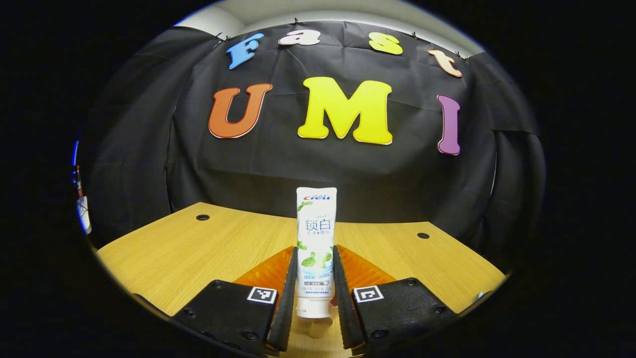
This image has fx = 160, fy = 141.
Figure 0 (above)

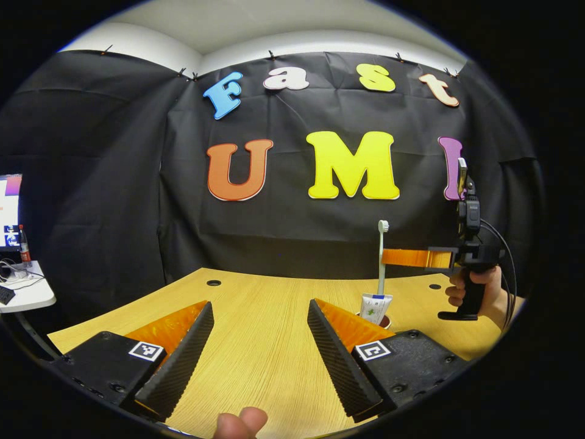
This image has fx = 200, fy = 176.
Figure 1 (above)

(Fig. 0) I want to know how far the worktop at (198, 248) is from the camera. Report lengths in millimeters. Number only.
313
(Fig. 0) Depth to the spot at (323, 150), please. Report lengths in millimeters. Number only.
572
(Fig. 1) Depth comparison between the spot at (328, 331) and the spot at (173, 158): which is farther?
spot at (173, 158)
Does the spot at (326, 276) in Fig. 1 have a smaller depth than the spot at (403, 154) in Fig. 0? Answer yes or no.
No.
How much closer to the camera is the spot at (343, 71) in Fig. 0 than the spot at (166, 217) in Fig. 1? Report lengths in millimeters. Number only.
233
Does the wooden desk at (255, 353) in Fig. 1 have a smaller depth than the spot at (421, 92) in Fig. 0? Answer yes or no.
Yes.
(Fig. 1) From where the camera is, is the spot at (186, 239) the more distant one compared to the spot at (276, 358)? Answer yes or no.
Yes.
